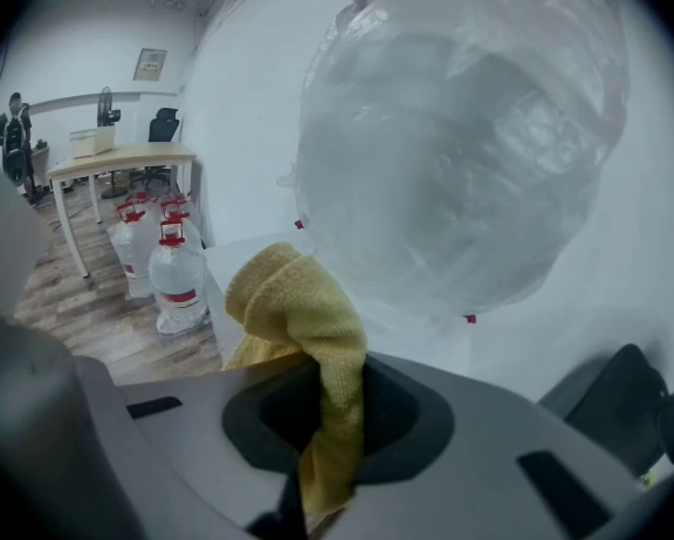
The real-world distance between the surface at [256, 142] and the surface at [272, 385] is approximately 73.6 cm.
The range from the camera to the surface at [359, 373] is 8.8 cm.
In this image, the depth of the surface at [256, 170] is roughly 55.6 cm.
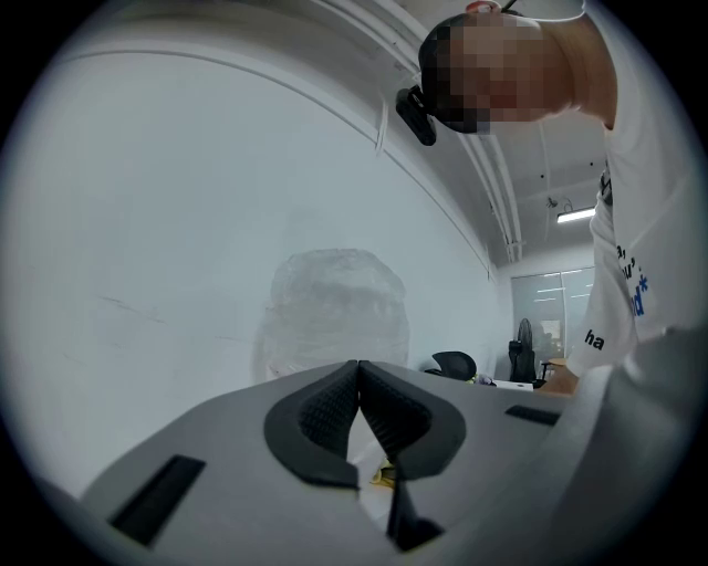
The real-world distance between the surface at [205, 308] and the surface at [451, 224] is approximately 155.6 cm.
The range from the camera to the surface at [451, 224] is 123.0 cm.
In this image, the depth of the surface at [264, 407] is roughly 5.5 cm.
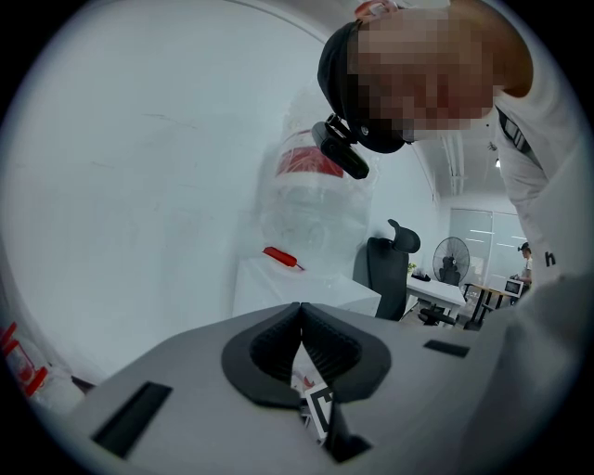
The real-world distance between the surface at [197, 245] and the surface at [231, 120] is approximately 36.8 cm.
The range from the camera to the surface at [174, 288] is 29.6 cm.
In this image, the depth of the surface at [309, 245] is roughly 25.0 cm.
